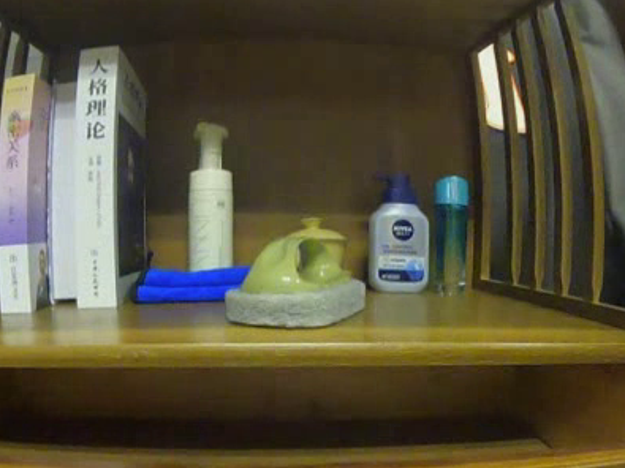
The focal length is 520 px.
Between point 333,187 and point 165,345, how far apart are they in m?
0.401

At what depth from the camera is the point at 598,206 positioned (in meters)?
0.385

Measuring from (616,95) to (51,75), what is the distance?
1.212 m

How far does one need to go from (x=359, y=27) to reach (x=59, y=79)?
37.1cm

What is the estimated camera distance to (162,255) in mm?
583

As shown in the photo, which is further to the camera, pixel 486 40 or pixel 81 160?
pixel 486 40

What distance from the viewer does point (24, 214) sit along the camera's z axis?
1.227 feet

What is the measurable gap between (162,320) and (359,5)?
1.475 ft

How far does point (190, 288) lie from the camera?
0.425m

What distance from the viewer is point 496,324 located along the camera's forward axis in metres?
0.336

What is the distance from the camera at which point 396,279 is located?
0.526 m

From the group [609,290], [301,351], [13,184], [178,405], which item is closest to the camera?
[301,351]

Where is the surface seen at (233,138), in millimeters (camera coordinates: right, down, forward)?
(-90, -135, 611)

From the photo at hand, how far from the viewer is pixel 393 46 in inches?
25.38

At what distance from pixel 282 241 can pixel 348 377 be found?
0.170 metres

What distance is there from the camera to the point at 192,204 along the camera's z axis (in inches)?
19.82

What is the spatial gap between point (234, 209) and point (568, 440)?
0.444 meters

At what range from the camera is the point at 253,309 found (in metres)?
0.302

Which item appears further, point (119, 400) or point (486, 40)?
point (486, 40)

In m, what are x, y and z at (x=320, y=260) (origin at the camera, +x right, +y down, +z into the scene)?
(0.005, 0.020, 0.352)

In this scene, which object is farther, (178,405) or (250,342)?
(178,405)

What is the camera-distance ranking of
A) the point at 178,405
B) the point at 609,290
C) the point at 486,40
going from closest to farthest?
the point at 178,405 < the point at 486,40 < the point at 609,290

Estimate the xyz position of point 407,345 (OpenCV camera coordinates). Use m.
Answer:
(0.050, 0.065, 0.263)
